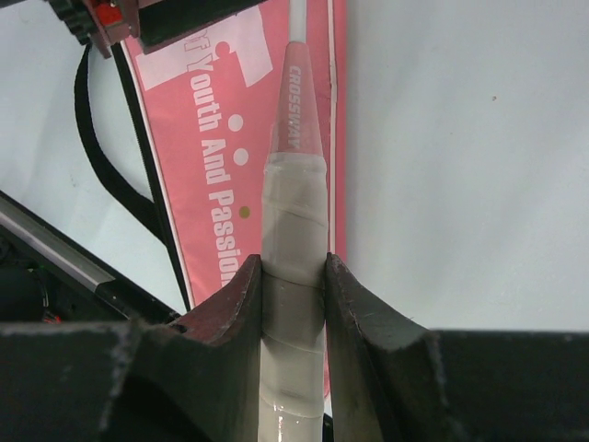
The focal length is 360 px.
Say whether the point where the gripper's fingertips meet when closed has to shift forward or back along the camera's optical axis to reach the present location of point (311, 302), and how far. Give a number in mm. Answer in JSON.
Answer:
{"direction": "back", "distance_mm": 20}

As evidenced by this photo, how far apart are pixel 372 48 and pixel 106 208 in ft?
0.80

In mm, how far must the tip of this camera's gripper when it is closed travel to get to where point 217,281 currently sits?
122

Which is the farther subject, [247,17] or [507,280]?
[247,17]

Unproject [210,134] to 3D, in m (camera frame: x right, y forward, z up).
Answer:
(-0.063, 0.256, 0.063)

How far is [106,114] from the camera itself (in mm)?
294

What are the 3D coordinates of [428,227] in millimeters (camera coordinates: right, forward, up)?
(82, 227, -3)

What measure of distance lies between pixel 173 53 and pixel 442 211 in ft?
0.71

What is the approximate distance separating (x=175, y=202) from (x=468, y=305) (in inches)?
8.31

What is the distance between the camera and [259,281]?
125 millimetres

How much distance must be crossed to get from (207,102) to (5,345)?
0.25 meters

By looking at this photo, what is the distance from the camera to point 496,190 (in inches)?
8.42

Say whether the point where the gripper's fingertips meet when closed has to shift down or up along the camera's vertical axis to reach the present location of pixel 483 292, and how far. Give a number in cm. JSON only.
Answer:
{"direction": "down", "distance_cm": 2.5}

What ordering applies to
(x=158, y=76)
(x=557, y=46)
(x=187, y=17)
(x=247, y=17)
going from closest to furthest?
(x=187, y=17) → (x=557, y=46) → (x=247, y=17) → (x=158, y=76)

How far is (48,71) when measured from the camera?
12.32 inches

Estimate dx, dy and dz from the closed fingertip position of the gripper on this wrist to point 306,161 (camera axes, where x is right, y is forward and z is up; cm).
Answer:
(0.4, -2.0, 3.9)

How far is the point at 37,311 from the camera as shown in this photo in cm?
30.0

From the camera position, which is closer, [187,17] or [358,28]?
[187,17]

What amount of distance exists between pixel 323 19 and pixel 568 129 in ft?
0.52

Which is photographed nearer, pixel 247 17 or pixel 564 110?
pixel 564 110

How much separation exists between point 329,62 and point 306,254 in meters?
0.15

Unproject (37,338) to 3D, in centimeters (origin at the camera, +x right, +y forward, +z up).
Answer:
(-2.5, 3.4, -1.1)

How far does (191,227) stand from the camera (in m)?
0.26

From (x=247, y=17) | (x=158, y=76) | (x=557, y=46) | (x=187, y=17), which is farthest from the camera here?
(x=158, y=76)

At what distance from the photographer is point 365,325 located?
0.08 metres

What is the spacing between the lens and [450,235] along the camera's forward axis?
22.3cm

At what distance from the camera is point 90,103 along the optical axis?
0.30 m
